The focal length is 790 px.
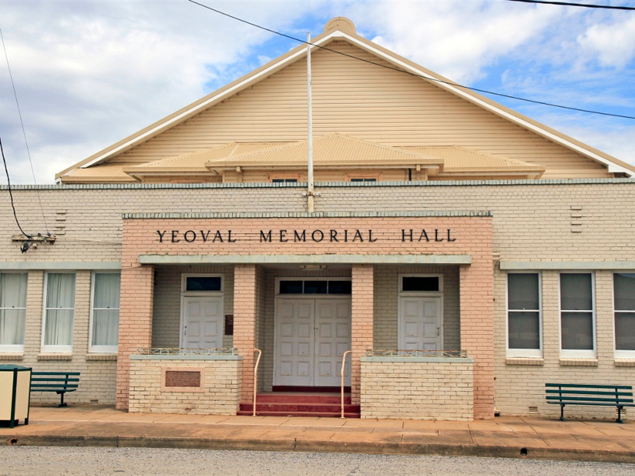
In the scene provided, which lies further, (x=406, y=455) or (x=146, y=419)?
(x=146, y=419)

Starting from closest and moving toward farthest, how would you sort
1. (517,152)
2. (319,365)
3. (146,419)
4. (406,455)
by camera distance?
(406,455), (146,419), (319,365), (517,152)

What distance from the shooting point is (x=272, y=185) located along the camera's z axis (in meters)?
17.0

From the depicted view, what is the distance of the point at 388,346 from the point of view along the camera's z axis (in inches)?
648

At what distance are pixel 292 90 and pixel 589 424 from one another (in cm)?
1277

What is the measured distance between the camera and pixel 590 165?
21.5m

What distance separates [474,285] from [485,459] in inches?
177

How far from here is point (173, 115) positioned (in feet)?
74.1

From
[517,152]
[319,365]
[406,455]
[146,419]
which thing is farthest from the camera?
[517,152]

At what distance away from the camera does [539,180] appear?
53.0ft

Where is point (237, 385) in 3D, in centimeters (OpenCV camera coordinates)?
(-154, 282, 1521)

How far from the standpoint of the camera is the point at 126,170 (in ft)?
66.0

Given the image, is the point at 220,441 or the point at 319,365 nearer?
the point at 220,441

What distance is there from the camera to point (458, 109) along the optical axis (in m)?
22.4

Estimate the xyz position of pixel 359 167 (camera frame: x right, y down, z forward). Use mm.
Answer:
(1046, -1751, 19533)

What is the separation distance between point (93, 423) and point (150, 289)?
327cm

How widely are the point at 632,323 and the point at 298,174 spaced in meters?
8.59

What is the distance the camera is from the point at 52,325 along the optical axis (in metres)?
17.2

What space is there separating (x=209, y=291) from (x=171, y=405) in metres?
2.84

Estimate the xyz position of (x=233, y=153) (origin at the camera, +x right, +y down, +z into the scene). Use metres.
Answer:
(-2.25, -2.28, 21.29)

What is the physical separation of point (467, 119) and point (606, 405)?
32.3 feet

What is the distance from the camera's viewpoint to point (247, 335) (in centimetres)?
1565
